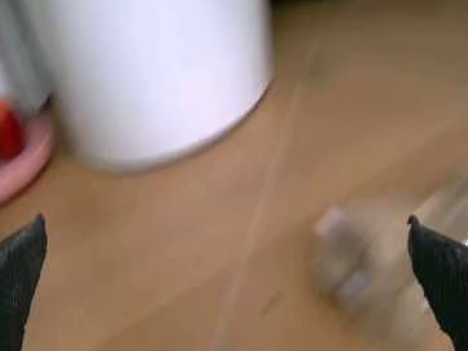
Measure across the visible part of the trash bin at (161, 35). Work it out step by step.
Real size ≈ 33.5 cm
Edge pixels: (37, 42), (269, 29)
Size in the image = √((269 − 37)² + (42 − 29)²) = 232 px
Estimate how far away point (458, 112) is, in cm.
47.6
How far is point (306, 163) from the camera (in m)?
0.496
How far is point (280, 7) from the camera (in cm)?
88.0
